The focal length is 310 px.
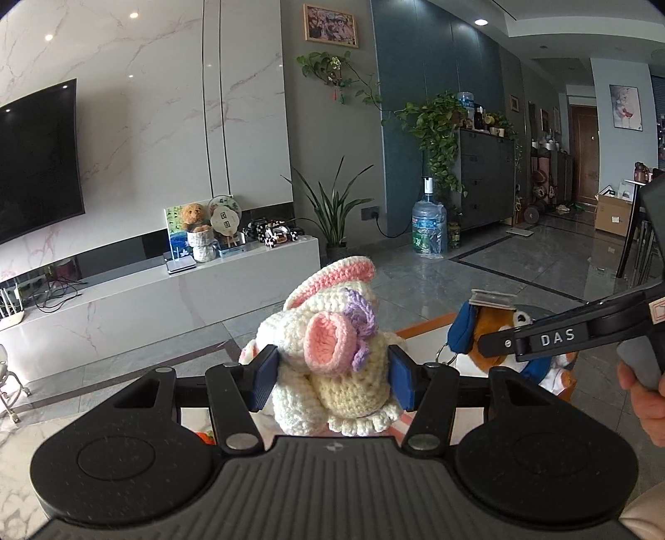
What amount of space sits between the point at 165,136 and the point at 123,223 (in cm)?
50.2

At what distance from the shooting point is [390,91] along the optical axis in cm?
204.0

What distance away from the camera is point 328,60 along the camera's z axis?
1.69 m

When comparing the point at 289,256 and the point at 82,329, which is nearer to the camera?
the point at 82,329

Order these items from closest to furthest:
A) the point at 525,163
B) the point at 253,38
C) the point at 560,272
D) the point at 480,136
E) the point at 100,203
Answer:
the point at 100,203, the point at 253,38, the point at 560,272, the point at 480,136, the point at 525,163

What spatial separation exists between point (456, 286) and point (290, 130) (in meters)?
1.38

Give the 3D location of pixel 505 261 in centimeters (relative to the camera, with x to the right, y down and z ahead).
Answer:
(127.9, -11.7, 207.4)

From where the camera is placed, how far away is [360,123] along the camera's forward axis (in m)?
1.99

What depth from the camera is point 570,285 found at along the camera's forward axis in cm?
160.2

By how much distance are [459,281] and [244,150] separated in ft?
4.86

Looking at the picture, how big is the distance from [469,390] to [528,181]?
15.156 feet

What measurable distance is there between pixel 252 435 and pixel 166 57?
6.050 ft

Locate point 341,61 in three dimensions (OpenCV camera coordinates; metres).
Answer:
(0.047, -1.458, 1.741)

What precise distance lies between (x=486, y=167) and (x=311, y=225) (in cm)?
169.1

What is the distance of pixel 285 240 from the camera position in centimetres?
168.5

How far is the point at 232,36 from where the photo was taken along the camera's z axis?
4.299ft

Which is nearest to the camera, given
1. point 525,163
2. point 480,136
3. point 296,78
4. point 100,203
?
point 100,203

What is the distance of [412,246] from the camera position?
97.37 inches

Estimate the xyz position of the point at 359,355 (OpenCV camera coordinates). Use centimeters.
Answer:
(1.1, 3.3, 12.6)

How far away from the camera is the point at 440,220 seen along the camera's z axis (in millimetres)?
2148

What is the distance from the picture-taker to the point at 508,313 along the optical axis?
20.8 centimetres

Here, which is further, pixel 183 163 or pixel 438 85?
pixel 438 85

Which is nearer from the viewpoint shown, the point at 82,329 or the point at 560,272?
the point at 82,329
